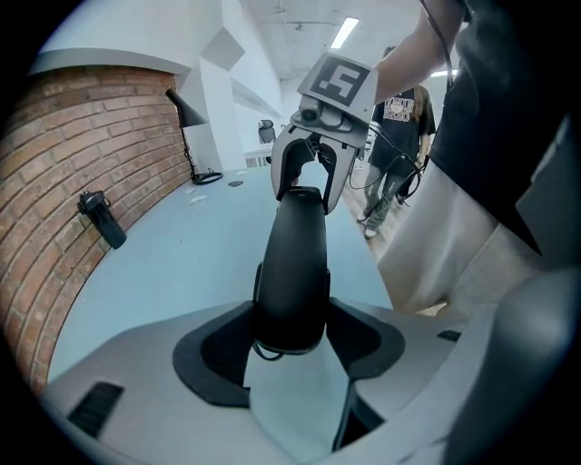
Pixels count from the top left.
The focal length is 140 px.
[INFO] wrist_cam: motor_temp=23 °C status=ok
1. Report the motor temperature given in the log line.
23 °C
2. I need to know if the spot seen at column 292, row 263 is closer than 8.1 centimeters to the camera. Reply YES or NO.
NO.
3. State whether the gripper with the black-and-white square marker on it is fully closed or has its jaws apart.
Its jaws are apart, on either side of the end of a black object.
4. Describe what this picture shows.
A wrist-camera view shows a smooth black object between two grippers over a pale blue table, with a brick-patterned wall on the left and people standing on the right.
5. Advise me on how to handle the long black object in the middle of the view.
Grip it firmly but gently around its body, and make sure one gripper has a secure hold before the other lets go.
